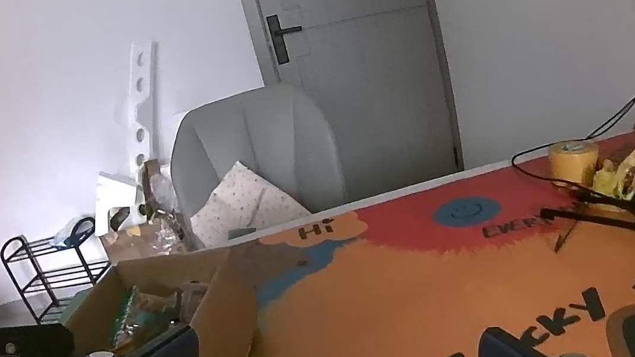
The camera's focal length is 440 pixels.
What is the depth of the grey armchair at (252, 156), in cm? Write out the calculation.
Actual size ≈ 45.8 cm
Edge pixels: (171, 173), (334, 140)
Apparent size = √((334 - 171)² + (173 - 140)²) = 166 px
Depth = focal length · actual size / apparent size = 440 · 45.8 / 166 = 121.4 cm
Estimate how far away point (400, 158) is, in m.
2.201
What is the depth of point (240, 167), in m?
1.199
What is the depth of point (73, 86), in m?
1.794
